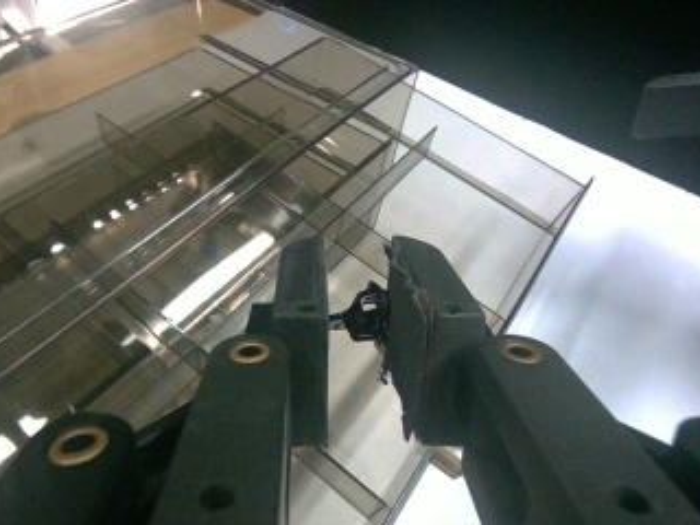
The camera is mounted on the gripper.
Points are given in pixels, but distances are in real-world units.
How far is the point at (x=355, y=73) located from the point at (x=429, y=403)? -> 175 mm
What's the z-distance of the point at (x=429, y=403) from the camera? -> 80 mm
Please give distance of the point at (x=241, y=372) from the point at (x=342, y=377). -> 162 mm
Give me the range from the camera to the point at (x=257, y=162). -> 154 mm
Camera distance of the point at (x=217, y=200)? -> 141 mm
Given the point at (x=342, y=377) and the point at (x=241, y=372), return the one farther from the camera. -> The point at (x=342, y=377)
